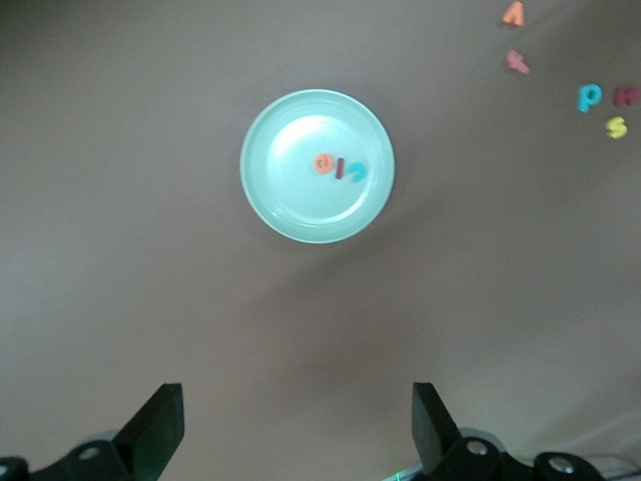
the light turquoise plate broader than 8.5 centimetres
yes
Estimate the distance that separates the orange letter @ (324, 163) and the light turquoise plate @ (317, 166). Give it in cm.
0.9 centimetres
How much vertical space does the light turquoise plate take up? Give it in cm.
2.0 centimetres
